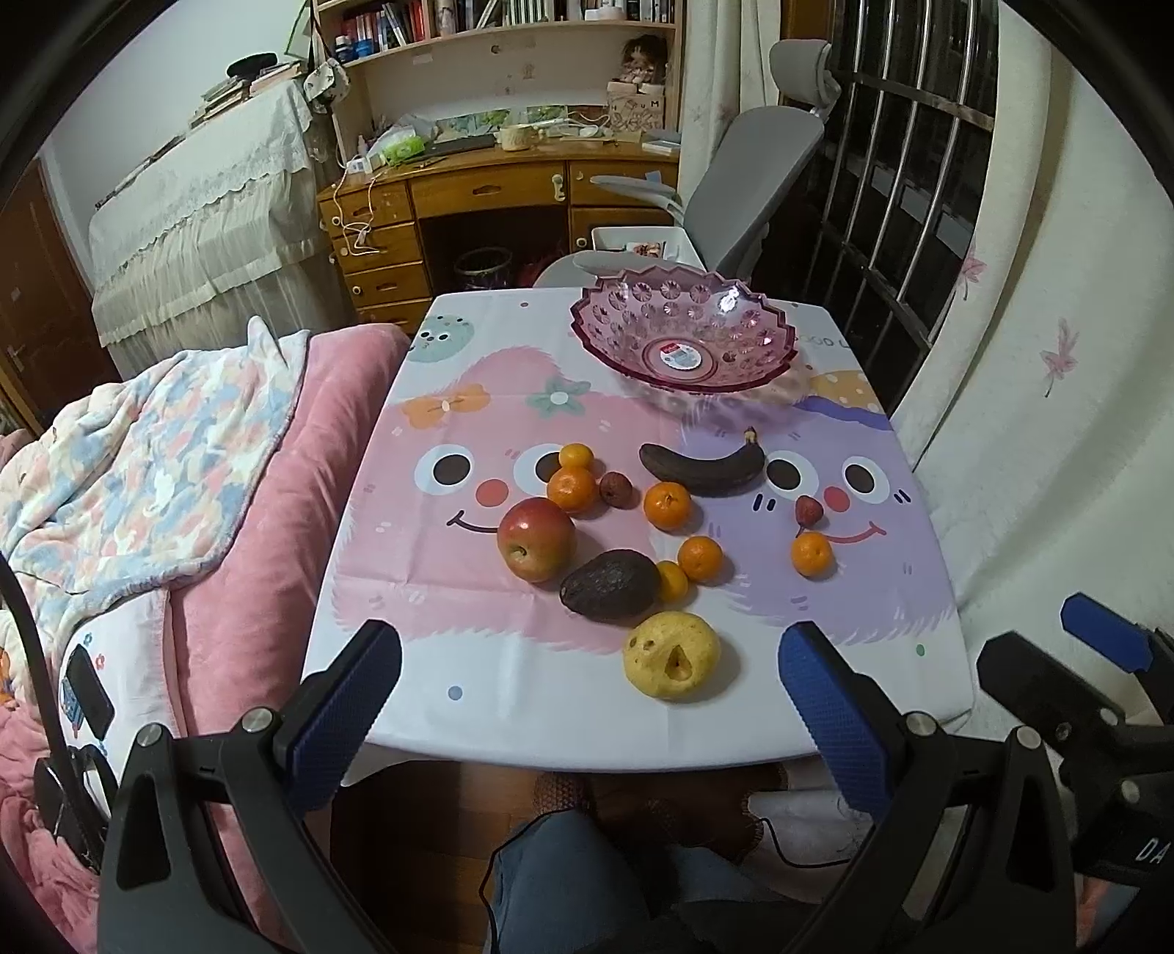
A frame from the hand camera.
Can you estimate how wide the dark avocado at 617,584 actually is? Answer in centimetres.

Approx. 5.5 cm.

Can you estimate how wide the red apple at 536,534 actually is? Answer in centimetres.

Approx. 6.4 cm.

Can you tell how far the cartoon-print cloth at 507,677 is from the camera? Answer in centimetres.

Approx. 35.1 cm.

